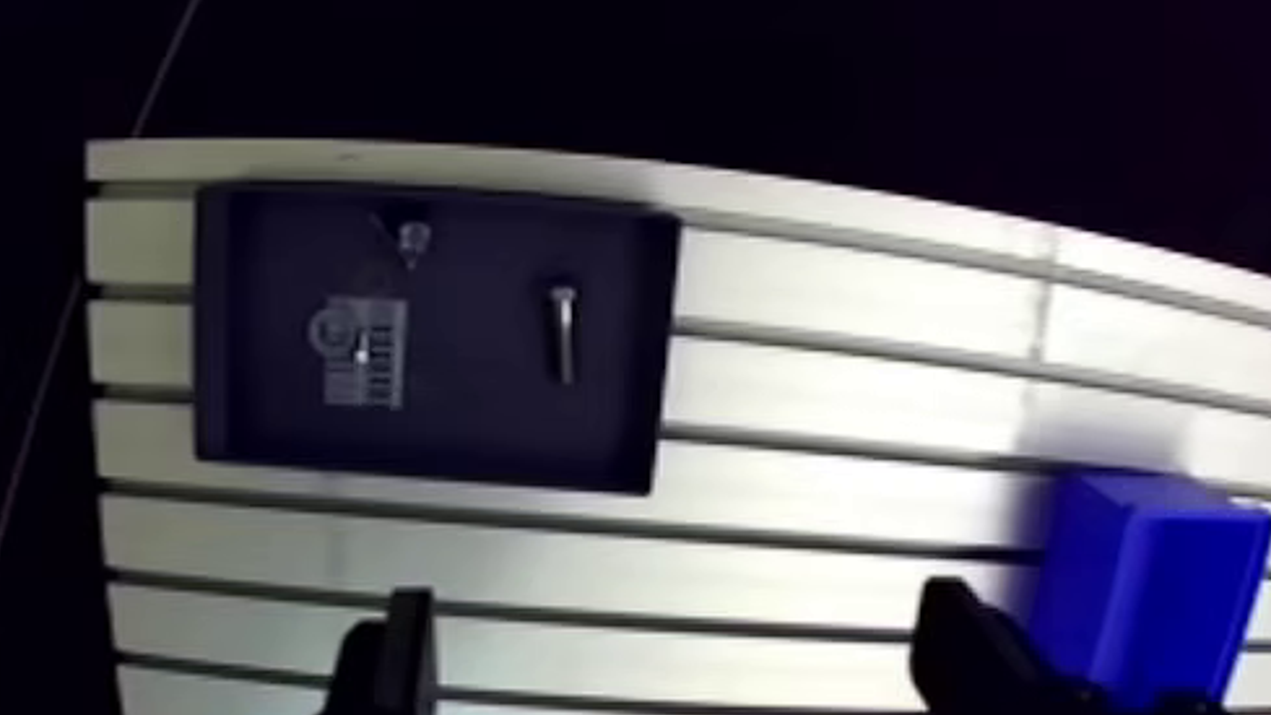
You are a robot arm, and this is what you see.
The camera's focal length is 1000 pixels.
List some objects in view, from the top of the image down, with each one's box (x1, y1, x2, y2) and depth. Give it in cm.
1. dark gray tray: [195, 185, 678, 494]; 44.7 cm
2. small metal part: [395, 221, 431, 270]; 41.6 cm
3. small metal part: [548, 283, 577, 385]; 42.5 cm

